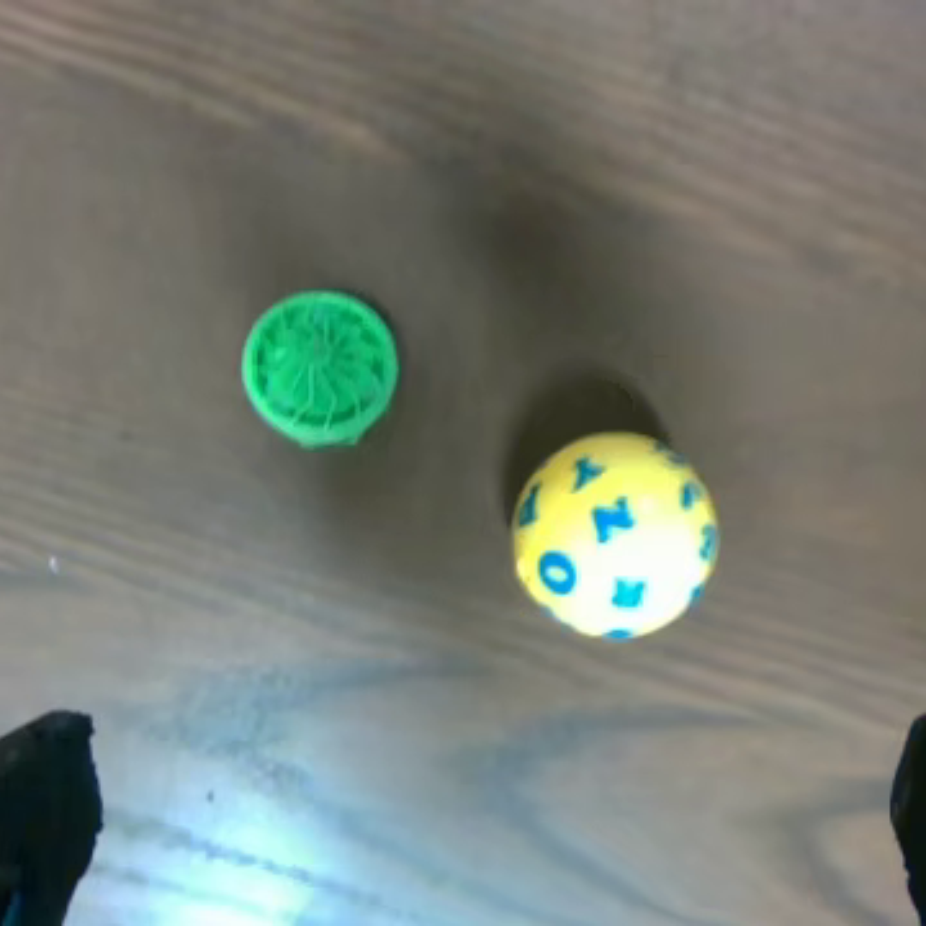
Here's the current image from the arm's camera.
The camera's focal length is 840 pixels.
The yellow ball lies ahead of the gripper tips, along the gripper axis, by 145mm.
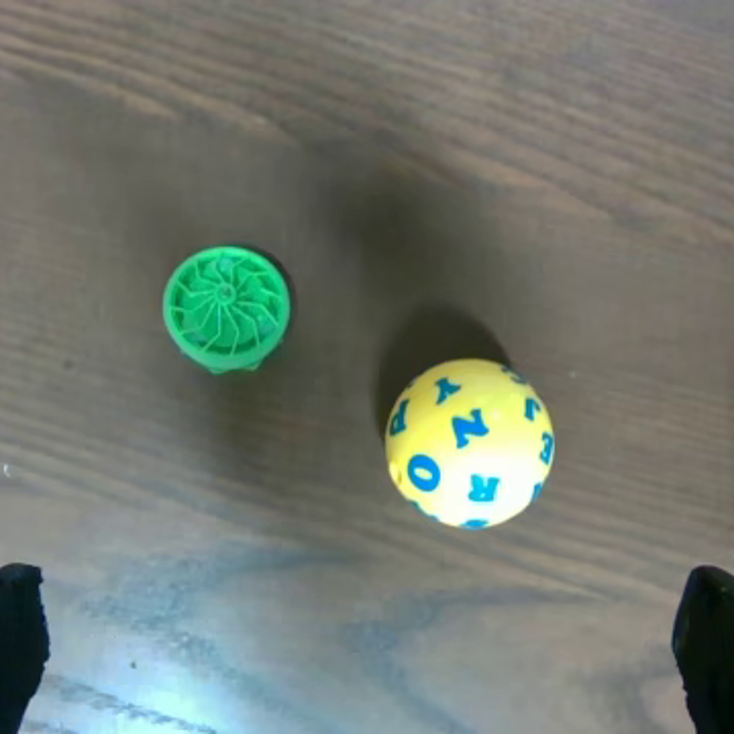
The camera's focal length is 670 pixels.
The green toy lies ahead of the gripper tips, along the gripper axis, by 184mm.
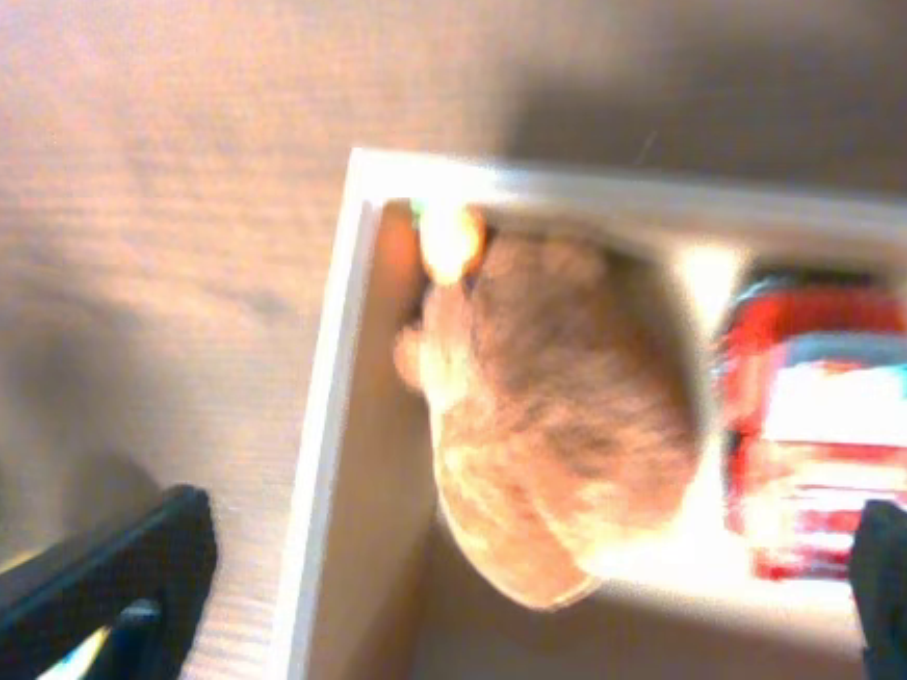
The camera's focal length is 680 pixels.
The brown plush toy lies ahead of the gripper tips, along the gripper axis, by 76mm.
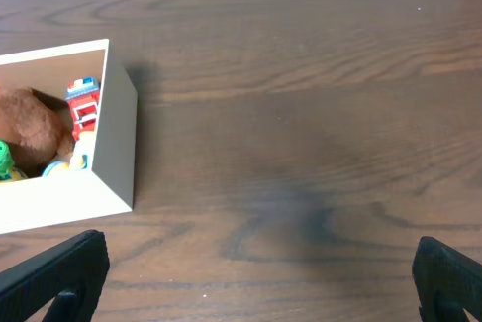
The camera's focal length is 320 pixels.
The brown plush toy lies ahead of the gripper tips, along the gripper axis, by 259mm.
